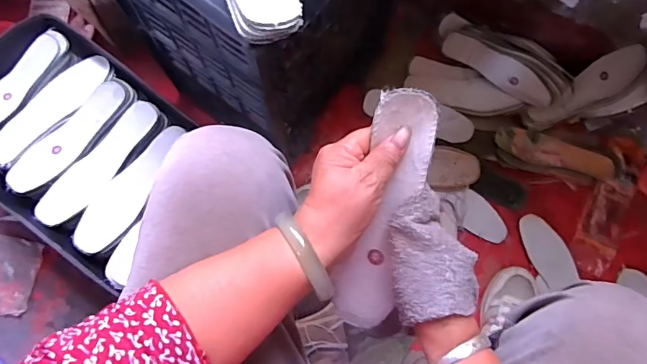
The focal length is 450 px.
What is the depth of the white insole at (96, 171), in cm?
70.5
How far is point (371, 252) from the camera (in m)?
0.38
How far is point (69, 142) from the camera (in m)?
0.71
